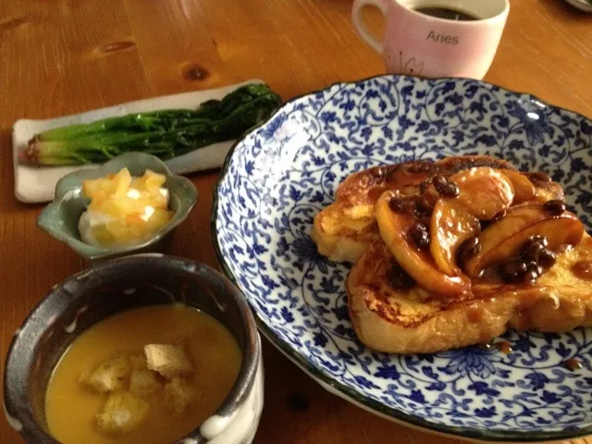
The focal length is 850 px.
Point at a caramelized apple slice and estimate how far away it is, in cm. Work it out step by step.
Pixel: (520, 233)
Opposite edges: (464, 265), (576, 216)
Apparent span = √((576 - 464)² + (265 - 216)²) = 122 px
Physical span ≈ 6.6 cm
Distance = focal length × physical span / apparent span = 850 × 6.6 / 122 = 46.0 cm
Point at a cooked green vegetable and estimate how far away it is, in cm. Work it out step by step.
Pixel: (154, 130)
Opposite edges: (19, 156), (278, 104)
Apparent span = √((278 - 19)² + (156 - 104)²) = 264 px
Physical span ≈ 17.1 cm
Distance = focal length × physical span / apparent span = 850 × 17.1 / 264 = 55.1 cm
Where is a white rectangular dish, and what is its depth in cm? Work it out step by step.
Pixel: (51, 175)
Opposite edges: (14, 164), (262, 82)
Apparent span = √((262 - 14)² + (164 - 82)²) = 261 px
Physical span ≈ 16.7 cm
Distance = focal length × physical span / apparent span = 850 × 16.7 / 261 = 54.4 cm
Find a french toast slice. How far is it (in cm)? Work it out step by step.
Pixel: (405, 179)
Opposite edges: (313, 226), (546, 176)
Apparent span = √((546 - 313)² + (226 - 176)²) = 238 px
Physical span ≈ 13.8 cm
Distance = focal length × physical span / apparent span = 850 × 13.8 / 238 = 49.3 cm
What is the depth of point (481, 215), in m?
0.467
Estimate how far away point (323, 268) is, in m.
0.483
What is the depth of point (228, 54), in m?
0.660
